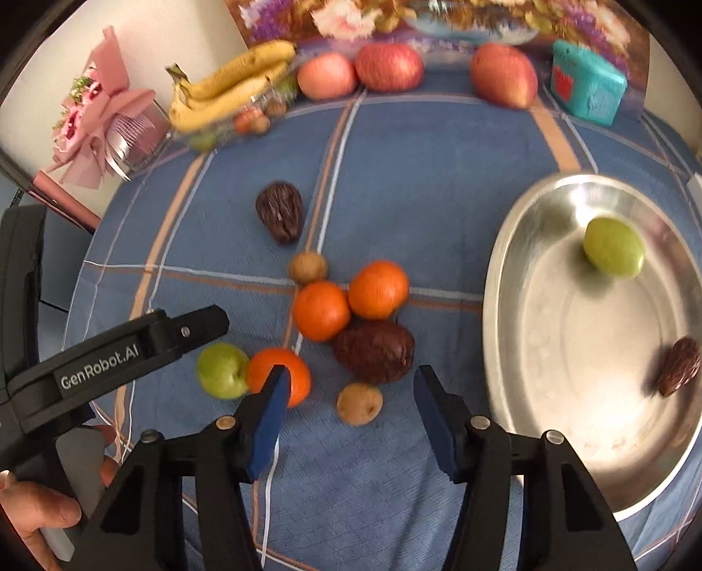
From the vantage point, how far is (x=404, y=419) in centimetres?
14.3

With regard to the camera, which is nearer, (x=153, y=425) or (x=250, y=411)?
(x=250, y=411)

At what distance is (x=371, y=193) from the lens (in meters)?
0.196

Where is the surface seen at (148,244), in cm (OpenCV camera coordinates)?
(-27.1, -7.6, 28.1)

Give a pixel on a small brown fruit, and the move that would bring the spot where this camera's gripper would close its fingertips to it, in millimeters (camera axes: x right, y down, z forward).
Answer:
[359, 403], offset (4, 19, 9)

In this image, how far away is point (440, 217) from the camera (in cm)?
17.4

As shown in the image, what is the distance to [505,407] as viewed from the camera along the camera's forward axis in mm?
102

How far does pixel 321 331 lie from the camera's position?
152 millimetres

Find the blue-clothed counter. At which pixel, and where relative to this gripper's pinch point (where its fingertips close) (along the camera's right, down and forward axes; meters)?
(395, 145), offset (0.038, -0.172, 0.074)

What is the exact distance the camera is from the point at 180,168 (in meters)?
0.322

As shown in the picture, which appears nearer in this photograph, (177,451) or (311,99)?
(177,451)

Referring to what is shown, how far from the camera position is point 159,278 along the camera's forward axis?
248mm

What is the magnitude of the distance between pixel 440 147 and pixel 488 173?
1.86 inches

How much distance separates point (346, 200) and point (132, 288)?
11.55 inches

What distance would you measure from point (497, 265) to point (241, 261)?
0.192 m

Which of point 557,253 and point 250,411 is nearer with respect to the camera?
point 250,411

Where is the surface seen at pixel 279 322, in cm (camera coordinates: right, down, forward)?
(-5.0, 1.5, 18.6)

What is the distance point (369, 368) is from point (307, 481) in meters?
0.089

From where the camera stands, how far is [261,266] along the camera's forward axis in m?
0.206

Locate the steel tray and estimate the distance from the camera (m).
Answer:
(548,395), 0.120 m
